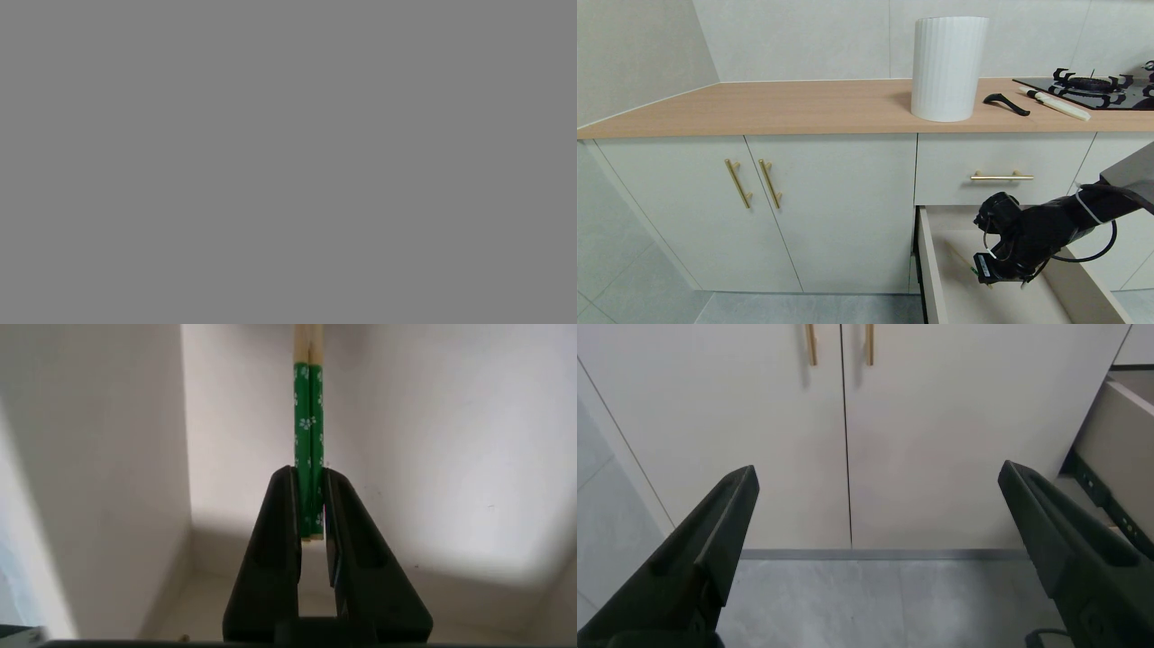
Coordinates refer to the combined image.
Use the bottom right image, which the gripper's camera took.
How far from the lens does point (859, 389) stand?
0.500 meters

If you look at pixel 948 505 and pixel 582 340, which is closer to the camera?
pixel 582 340

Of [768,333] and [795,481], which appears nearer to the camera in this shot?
[768,333]

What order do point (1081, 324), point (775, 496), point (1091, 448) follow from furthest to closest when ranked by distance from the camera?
point (775, 496) → point (1091, 448) → point (1081, 324)

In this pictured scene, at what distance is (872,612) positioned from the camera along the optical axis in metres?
0.738

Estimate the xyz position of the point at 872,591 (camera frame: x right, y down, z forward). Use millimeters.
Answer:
(15, 256, 780)

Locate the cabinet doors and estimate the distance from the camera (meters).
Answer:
[842,425], 0.538 meters

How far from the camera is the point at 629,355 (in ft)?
1.501

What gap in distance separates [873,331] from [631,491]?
54.5 cm

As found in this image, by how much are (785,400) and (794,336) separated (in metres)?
0.098

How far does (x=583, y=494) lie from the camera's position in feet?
1.656

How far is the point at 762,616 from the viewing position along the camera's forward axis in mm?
731

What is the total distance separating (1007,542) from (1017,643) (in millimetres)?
211

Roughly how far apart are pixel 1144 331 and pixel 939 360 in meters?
0.282

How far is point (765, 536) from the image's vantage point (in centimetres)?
71.2

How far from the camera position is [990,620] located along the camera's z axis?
0.718 meters

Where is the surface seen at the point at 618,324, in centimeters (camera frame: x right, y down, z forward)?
(-34.5, -22.6, 43.1)

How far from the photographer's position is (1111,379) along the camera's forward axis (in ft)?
1.640
